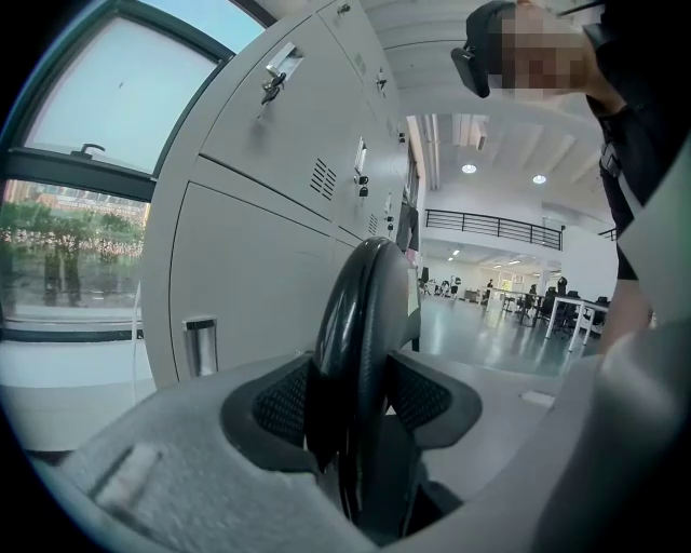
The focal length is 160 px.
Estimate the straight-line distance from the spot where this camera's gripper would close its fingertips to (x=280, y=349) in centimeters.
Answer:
21.8

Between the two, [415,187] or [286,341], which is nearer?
[286,341]

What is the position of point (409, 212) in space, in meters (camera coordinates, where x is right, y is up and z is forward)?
(0.660, 0.623, 1.596)

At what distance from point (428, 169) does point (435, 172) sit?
0.387 metres

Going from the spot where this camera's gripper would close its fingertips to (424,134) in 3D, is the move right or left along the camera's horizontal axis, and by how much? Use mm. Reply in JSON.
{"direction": "right", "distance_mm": 2287}

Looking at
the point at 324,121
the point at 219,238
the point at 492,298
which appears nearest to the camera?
the point at 219,238

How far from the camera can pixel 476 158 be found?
408.1 centimetres

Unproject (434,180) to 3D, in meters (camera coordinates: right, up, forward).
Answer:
(3.636, 3.759, 5.779)

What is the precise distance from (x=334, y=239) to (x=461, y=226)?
7.261 meters

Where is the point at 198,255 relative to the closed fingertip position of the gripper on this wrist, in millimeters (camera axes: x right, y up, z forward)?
(-164, 70, 26)

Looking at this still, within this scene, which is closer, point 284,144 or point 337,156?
point 284,144

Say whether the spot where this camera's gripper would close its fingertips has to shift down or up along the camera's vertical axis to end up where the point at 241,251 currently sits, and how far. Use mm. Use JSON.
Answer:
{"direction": "up", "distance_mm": 78}

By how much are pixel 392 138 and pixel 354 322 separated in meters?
0.801

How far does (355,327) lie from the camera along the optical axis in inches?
3.65

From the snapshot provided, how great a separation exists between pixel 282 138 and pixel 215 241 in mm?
171

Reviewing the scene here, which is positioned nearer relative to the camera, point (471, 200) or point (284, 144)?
point (284, 144)

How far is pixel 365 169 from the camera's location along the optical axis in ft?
1.382

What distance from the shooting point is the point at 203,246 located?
0.139m

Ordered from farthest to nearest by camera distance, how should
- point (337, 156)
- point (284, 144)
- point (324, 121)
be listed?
point (337, 156) > point (324, 121) > point (284, 144)

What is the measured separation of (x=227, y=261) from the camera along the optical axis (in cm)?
16.7

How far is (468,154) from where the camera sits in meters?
4.119

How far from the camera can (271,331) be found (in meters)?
0.243

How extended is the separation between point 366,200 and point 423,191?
21.341 feet

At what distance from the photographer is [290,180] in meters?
0.224

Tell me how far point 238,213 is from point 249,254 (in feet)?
0.176

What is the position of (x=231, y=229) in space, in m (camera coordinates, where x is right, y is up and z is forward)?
(-0.135, 0.049, 0.164)

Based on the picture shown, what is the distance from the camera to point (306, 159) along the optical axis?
9.32 inches
